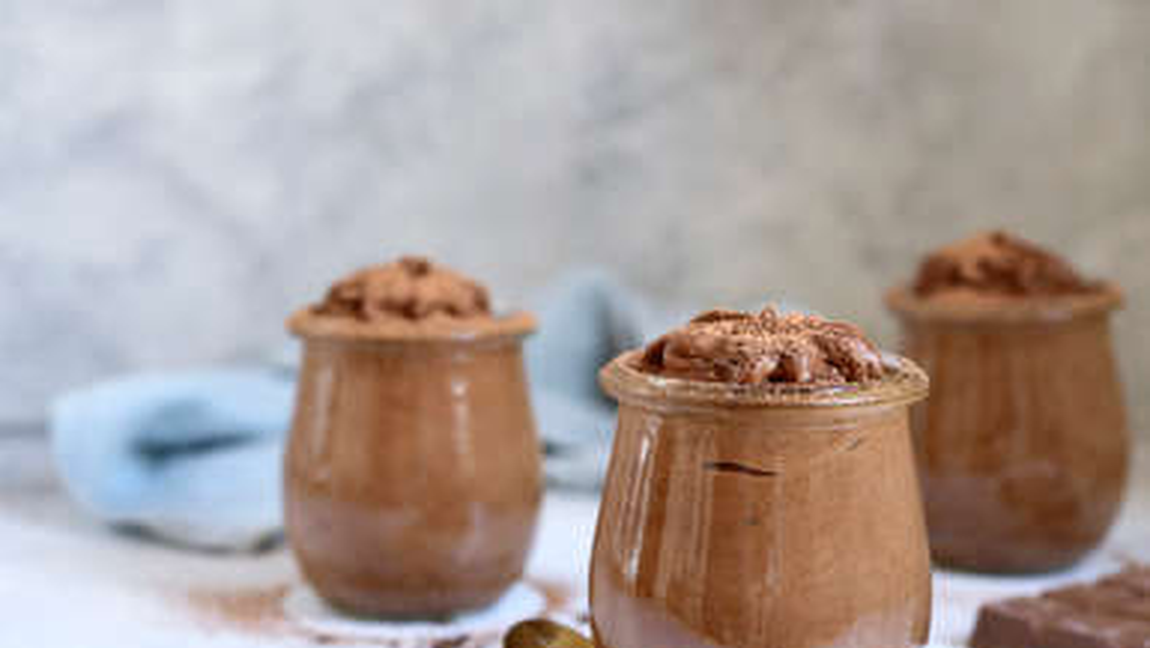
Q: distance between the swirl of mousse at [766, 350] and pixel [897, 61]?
47.8 centimetres
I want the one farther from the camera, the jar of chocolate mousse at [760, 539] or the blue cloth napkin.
the blue cloth napkin
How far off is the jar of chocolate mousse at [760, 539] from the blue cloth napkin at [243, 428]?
35.3 centimetres
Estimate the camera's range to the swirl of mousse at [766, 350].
56.1 centimetres
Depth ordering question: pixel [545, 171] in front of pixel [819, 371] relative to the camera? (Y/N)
N
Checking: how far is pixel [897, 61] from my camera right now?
100.9 centimetres
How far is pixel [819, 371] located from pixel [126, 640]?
23.8 centimetres
